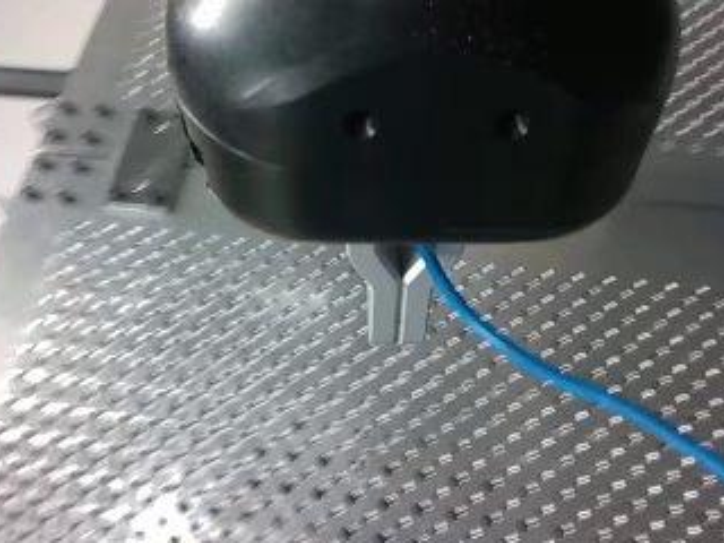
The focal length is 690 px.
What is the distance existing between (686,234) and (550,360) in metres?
0.142

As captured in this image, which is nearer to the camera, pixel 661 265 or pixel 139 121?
pixel 661 265

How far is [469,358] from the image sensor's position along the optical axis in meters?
0.448

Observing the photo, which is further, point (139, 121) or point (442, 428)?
point (139, 121)

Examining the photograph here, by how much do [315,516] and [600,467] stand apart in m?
0.170

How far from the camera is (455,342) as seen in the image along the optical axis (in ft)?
1.487

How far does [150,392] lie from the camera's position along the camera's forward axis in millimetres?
444

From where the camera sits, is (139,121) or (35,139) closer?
(139,121)

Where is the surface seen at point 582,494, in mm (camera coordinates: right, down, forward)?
(127, 129, 397)

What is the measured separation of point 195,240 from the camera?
503mm

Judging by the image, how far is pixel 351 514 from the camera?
15.70 inches

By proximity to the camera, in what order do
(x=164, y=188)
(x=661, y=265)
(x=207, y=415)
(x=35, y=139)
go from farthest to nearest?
(x=35, y=139) → (x=164, y=188) → (x=661, y=265) → (x=207, y=415)

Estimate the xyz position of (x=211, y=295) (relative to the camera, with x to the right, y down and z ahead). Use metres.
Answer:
(-0.105, 0.017, 0.479)

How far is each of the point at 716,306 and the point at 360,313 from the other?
0.233 metres

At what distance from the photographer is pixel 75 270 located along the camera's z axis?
0.495 metres

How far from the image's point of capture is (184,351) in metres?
0.458

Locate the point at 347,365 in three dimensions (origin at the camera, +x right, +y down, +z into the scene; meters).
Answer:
(-0.010, 0.062, 0.448)

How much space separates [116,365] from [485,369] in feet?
0.799

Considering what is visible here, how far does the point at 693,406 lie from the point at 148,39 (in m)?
0.525

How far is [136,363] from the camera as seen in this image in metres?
0.457

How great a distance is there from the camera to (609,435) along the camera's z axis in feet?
1.361

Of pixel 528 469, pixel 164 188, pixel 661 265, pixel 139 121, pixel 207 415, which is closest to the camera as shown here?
pixel 528 469

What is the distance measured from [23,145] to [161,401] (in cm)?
30.4
